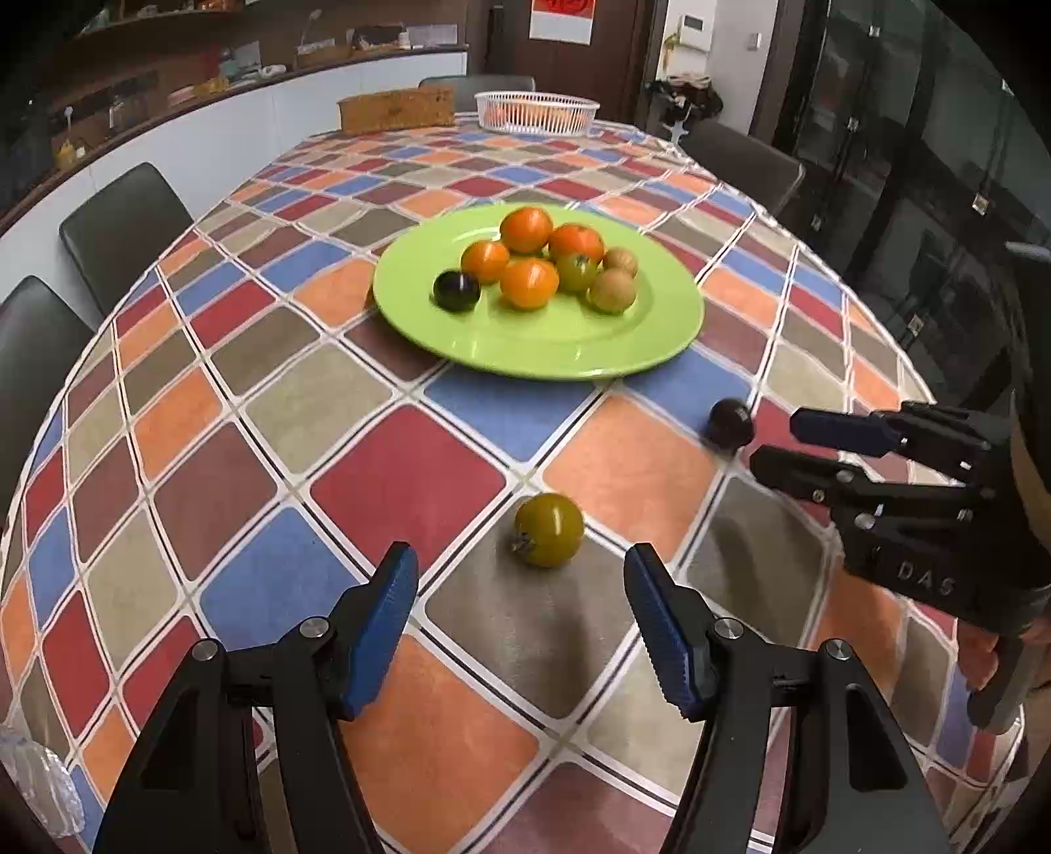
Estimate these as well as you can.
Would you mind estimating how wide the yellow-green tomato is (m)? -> 0.025
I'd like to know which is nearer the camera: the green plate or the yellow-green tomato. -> yellow-green tomato
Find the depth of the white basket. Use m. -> 0.591
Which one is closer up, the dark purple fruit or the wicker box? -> dark purple fruit
